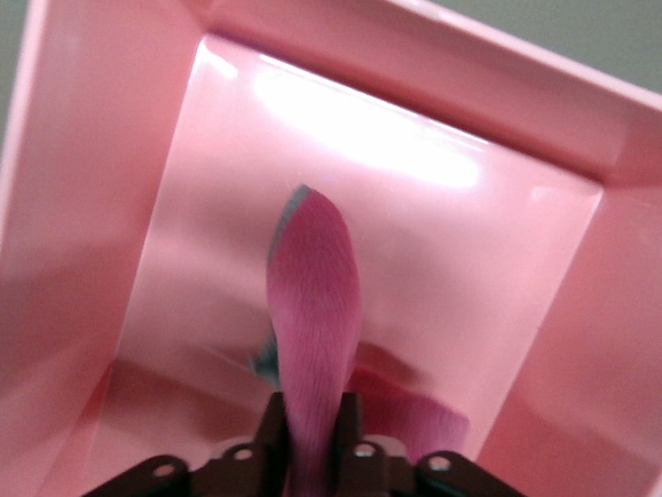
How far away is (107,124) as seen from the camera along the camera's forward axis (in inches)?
6.77

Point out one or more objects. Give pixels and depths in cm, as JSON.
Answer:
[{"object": "crimson-magenta cloth", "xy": [313, 321], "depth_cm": 14.6}]

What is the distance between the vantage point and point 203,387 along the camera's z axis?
0.811 feet

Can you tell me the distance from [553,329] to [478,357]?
44 mm

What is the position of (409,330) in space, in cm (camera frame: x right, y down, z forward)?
(4.4, 4.6, 24.5)

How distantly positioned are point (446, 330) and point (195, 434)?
0.15 m

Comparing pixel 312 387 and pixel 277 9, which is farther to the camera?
pixel 277 9

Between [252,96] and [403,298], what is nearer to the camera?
[252,96]

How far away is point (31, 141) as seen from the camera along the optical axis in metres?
0.14

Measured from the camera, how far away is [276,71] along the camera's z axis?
21.4 cm

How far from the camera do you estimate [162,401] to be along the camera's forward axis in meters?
0.25

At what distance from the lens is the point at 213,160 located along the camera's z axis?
0.729ft

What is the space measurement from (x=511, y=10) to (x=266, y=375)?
0.739ft

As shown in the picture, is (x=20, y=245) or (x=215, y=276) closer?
(x=20, y=245)

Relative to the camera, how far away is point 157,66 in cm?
18.9

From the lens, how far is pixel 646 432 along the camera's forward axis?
0.601ft

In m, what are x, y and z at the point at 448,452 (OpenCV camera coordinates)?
(0.030, 0.052, 0.111)
